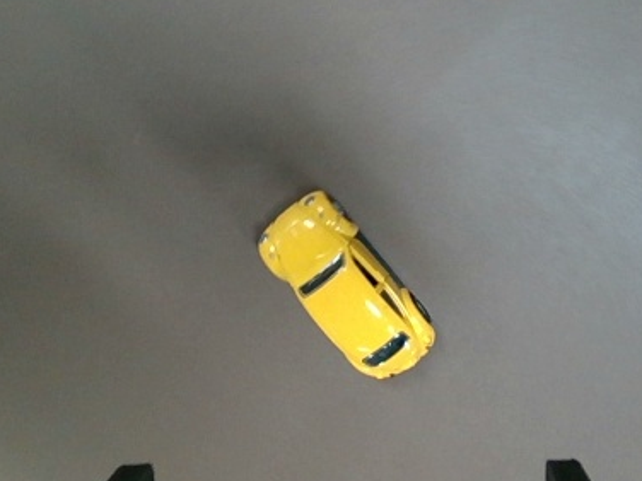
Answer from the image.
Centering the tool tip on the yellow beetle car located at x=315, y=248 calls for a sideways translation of 1 inch to the left.
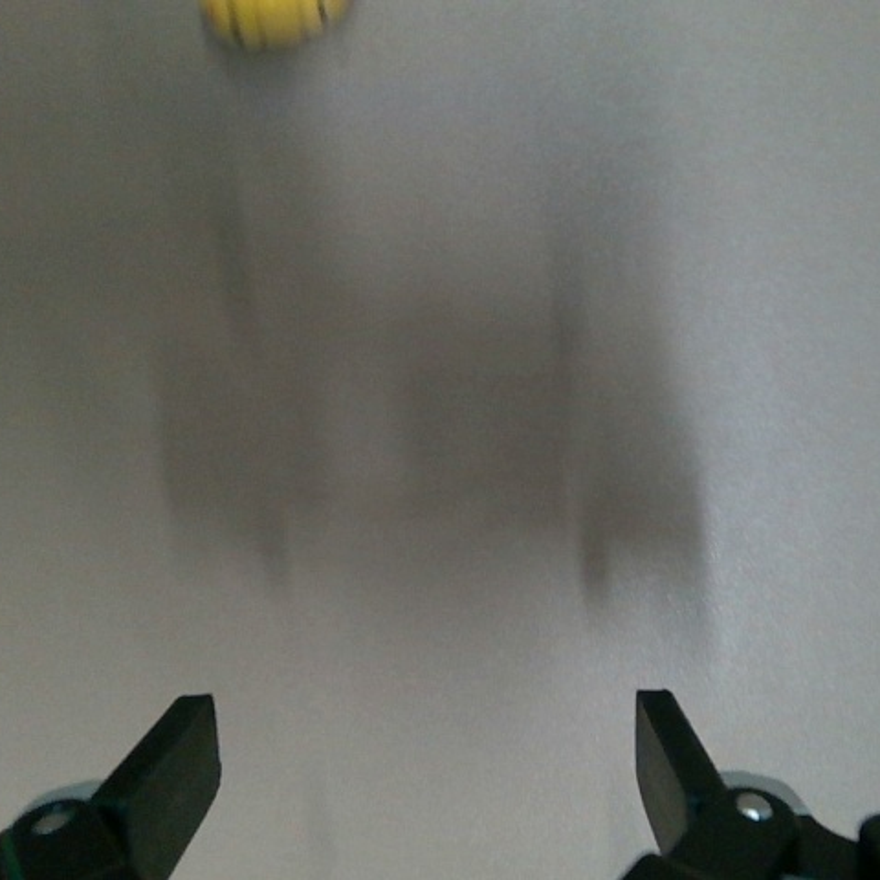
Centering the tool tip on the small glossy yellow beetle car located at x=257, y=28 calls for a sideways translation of 2 inches to the left.
